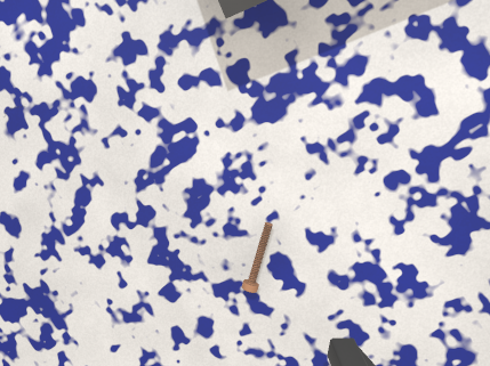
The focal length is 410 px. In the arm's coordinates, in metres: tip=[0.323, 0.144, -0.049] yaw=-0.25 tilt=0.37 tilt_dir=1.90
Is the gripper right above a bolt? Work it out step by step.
Bolt: at (258, 259)
Going straight down, the gripper lands at: (185, 308)
Error right in the picture ≈ 0.028 m
Error up in the picture ≈ 0.021 m
Picture right, in the arm's axes = (cos(yaw), sin(yaw)) = (cos(-0.25), sin(-0.25)) = (0.969, -0.247)
Picture up, in the arm's axes = (-sin(yaw), cos(yaw)) = (0.247, 0.969)
Move = error right · picture right + error up · picture up = 0.028 · (0.969, -0.247) + 0.021 · (0.247, 0.969) = (0.032, 0.013) m
Target = tip + move = (0.323, 0.144) + (0.032, 0.013) = (0.355, 0.157) m
Length of the move = √(0.032² + 0.013²) = 0.035 m
Lined up (within 0.02 m)? 0.035 ≥ 0.02, so no
